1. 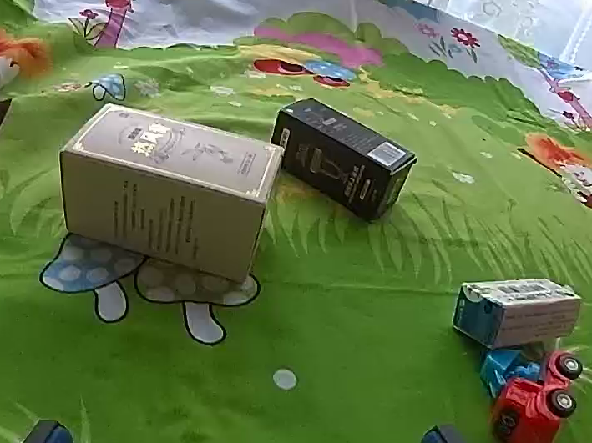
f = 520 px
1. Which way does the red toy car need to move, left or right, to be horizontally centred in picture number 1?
left
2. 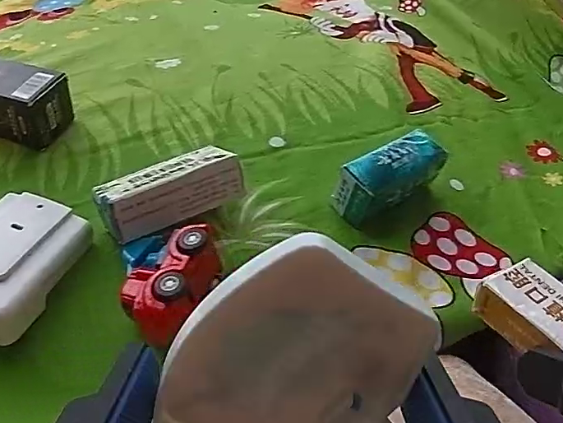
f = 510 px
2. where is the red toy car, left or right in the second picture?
left
